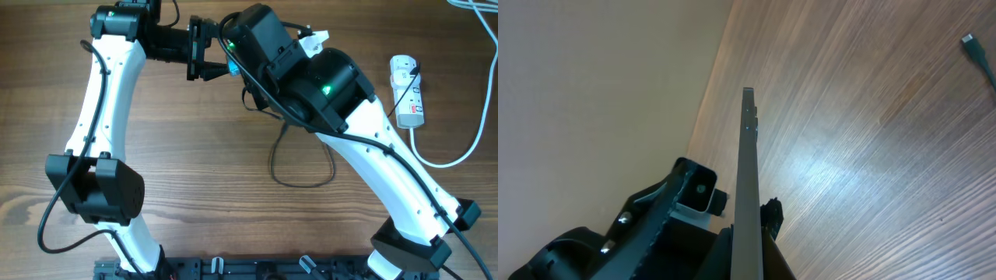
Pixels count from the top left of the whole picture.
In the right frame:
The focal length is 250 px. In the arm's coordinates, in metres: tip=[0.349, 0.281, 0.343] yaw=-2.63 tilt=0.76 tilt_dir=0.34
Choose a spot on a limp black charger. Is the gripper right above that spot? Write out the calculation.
Limp black charger: pixel (974, 45)
Spot straight below the gripper: (925, 107)
Offset right in the image ≈ 0.034 m
Offset up in the image ≈ 0.079 m
Image right, in the arm's axes = (cos(yaw), sin(yaw)) = (cos(-2.63), sin(-2.63)) = (-0.872, -0.490)
Image up, in the arm's axes = (-sin(yaw), cos(yaw)) = (0.490, -0.872)
Move = offset right × image right + offset up × image up = 0.034 × (-0.872, -0.490) + 0.079 × (0.490, -0.872) = (0.009, -0.086) m
New position = tip + move = (0.349, 0.281) + (0.009, -0.086) = (0.358, 0.195) m
Length of the move = √(0.009² + (-0.086)²) = 0.086 m
Lined up (within 0.02 m)? 0.086 ≥ 0.02, so no
